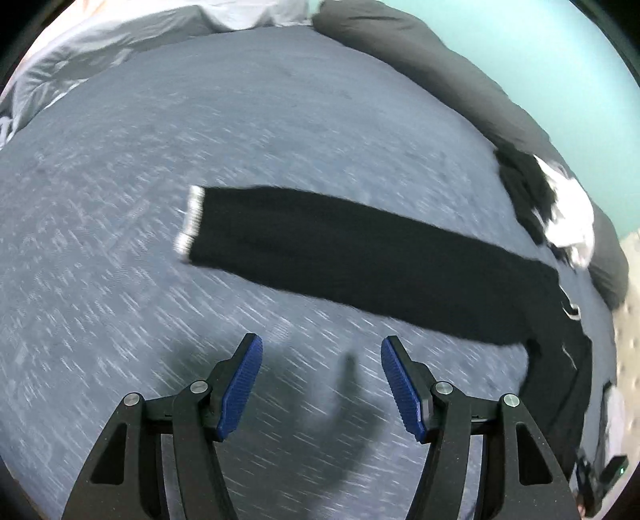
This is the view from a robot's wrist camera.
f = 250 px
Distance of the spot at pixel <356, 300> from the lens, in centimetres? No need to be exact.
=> 17 centimetres from the camera.
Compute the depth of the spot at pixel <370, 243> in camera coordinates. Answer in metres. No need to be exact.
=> Roughly 0.19 metres.
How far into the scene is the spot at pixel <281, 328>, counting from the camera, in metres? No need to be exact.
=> 0.15 metres.
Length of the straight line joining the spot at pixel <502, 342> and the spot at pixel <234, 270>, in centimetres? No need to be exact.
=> 27 centimetres
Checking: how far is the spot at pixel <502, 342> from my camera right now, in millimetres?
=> Its depth is about 210 millimetres.
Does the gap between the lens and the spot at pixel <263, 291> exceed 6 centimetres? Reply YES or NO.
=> YES
